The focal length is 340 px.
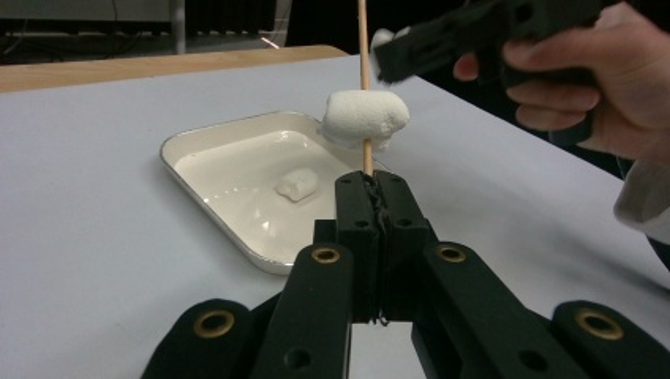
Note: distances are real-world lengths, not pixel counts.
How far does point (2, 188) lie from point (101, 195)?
2.09 inches

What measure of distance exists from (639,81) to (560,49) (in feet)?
0.161

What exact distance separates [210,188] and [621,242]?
15.21 inches

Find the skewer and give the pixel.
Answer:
(362, 48)

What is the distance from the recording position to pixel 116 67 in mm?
401

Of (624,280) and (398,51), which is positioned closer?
(398,51)

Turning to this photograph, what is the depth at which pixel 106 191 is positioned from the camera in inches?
8.88

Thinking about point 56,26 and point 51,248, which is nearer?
point 51,248

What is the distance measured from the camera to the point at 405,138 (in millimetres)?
396

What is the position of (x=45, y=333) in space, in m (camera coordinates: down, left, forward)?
(0.065, 0.131, 0.154)

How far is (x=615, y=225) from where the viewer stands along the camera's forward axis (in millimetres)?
360

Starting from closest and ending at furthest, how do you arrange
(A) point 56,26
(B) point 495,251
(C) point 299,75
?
(B) point 495,251 < (C) point 299,75 < (A) point 56,26

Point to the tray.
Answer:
(237, 237)

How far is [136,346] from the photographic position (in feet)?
0.520

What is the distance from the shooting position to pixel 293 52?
0.566 m

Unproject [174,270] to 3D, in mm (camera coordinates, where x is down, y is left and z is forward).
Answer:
(46, 91, 193)

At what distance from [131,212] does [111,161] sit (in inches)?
2.25

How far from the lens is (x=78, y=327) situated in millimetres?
159

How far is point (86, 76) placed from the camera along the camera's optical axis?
0.367m
